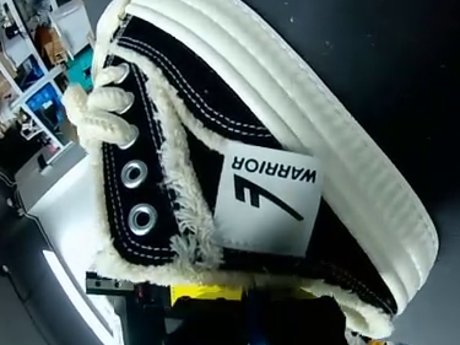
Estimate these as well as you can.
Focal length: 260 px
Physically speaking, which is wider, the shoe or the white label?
shoe
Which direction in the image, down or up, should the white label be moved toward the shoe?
up
